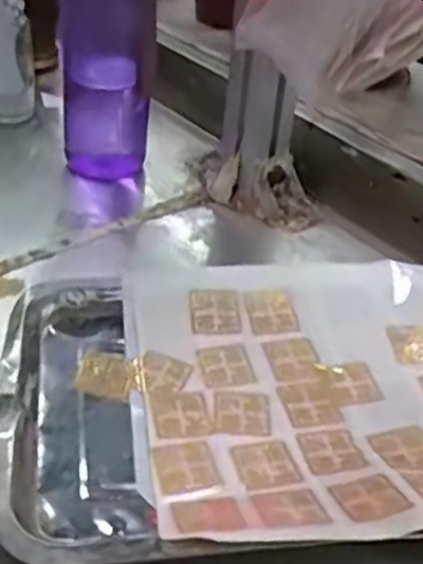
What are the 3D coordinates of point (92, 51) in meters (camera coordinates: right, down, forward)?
(-0.093, -0.180, 0.564)

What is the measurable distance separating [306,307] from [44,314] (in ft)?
0.568

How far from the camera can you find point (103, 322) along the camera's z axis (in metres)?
0.472

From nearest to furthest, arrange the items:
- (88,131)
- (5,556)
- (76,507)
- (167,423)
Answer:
(5,556) → (76,507) → (167,423) → (88,131)

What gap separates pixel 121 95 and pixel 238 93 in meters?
0.090

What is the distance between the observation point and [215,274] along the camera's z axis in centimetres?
51.0

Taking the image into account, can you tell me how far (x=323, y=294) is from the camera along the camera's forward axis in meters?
0.507

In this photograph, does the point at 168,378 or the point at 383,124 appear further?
the point at 383,124

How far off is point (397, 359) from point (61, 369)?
20.9 centimetres

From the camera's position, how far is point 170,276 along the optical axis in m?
0.495

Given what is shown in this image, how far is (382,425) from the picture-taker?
1.381 feet

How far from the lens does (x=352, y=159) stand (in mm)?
620

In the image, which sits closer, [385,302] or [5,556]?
[5,556]

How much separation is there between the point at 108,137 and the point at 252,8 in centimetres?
17.4

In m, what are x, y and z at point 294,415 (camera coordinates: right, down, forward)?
(0.048, 0.077, 0.425)

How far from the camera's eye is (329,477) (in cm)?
38.5

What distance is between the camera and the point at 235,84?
1.827 ft

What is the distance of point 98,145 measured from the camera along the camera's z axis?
57.8cm

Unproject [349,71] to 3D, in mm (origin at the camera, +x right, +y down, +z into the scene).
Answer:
(79, -120, 418)

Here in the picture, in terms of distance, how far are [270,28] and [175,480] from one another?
0.886 feet

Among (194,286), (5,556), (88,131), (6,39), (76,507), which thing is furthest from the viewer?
(6,39)

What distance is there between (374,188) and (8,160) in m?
0.343

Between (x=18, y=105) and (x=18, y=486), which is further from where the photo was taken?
(x=18, y=105)
